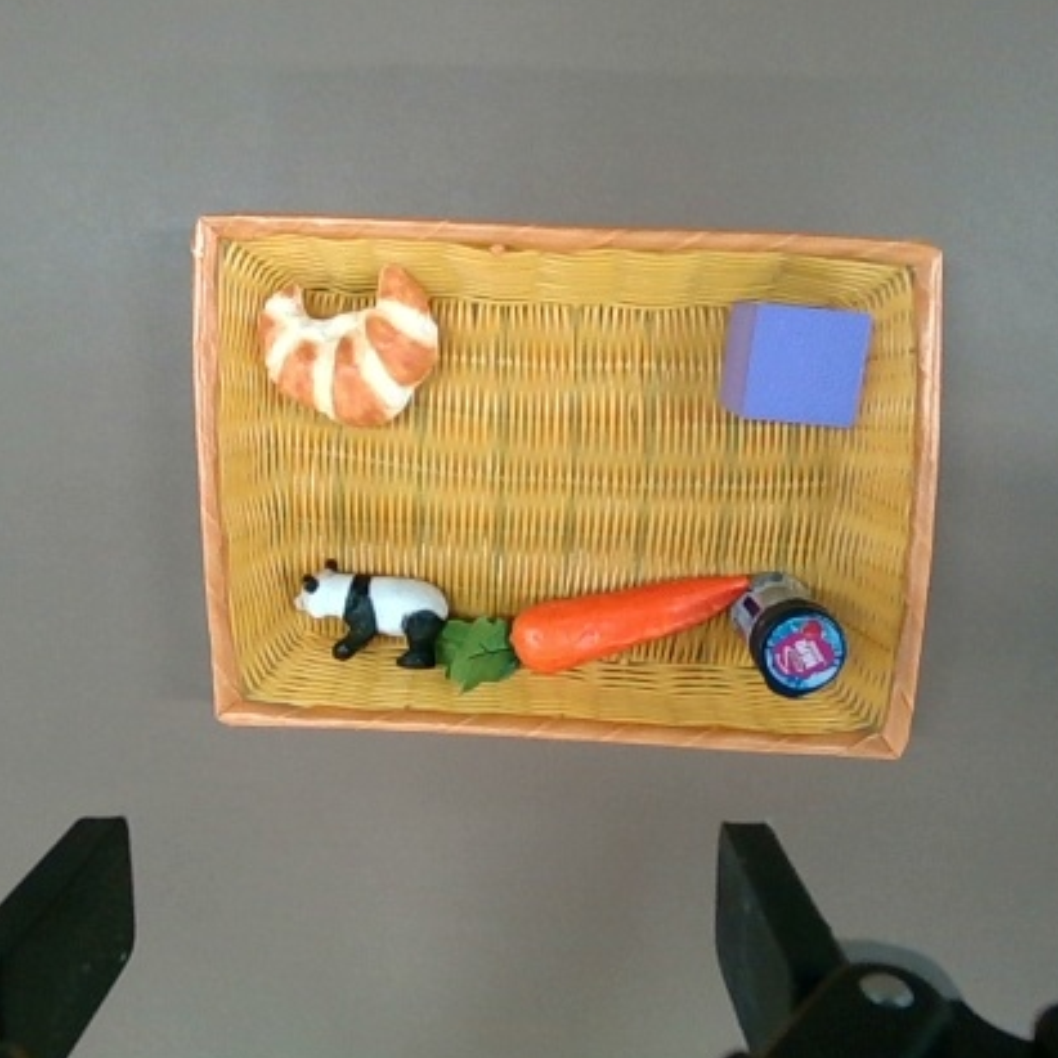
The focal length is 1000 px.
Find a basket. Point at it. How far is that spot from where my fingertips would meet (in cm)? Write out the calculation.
Where the fingertips would meet: pixel (424, 882), depth ~ 16.4 cm
Basket: pixel (567, 456), depth ~ 60.0 cm
Ahead = object depth - fingertip depth = 60.0 - 16.4 = 43.6 cm
Right of the fingertips ~ 5.9 cm
Down from the fingertips ~ -9.1 cm
Total distance = sqrt(ahead**2 + right**2 + down**2) = sqrt(43.6**2 + 5.9**2 + (-9.1)**2) = 44.9 cm
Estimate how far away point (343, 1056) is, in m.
0.677
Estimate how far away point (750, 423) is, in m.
0.590
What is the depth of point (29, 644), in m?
0.636
